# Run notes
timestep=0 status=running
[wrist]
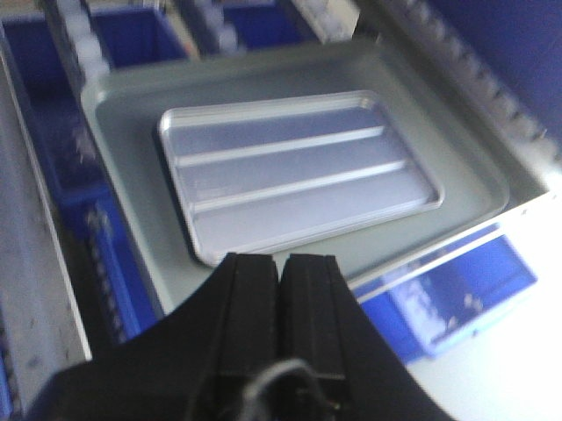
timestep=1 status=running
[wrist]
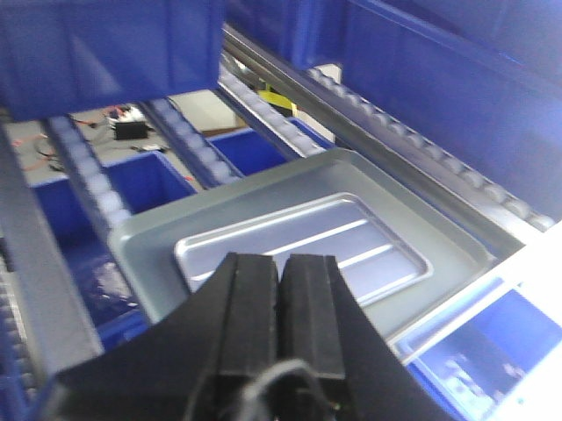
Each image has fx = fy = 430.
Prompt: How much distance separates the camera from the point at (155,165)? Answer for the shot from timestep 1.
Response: around 128.3 cm

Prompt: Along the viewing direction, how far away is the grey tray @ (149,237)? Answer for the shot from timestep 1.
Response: around 45.6 cm

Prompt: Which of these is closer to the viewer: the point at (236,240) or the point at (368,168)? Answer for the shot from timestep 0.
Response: the point at (236,240)

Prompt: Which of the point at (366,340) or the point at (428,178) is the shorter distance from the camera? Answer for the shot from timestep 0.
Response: the point at (366,340)

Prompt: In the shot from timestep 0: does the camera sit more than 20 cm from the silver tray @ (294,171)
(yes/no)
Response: yes

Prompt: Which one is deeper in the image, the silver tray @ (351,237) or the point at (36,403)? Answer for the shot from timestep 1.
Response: the silver tray @ (351,237)

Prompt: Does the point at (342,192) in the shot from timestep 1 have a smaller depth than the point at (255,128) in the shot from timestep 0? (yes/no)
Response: no

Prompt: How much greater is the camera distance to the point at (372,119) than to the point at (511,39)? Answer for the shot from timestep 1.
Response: around 11.6 cm

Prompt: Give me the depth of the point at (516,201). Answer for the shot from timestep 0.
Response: around 41.2 cm

